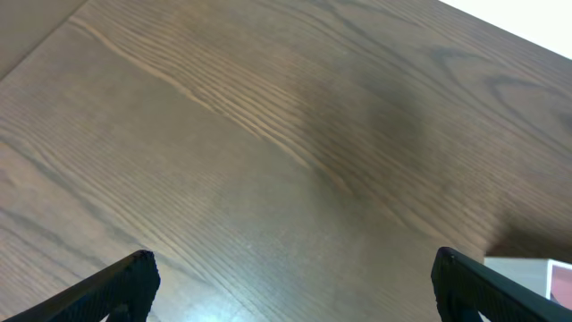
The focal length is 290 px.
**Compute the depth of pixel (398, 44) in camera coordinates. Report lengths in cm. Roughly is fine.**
44 centimetres.

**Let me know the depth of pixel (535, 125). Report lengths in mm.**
397 millimetres.

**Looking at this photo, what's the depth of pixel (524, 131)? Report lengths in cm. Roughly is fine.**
39 centimetres.

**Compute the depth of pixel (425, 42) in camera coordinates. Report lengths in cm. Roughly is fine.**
44 centimetres.

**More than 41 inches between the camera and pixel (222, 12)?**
No.

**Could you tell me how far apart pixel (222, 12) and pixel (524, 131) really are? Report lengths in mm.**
472 millimetres.

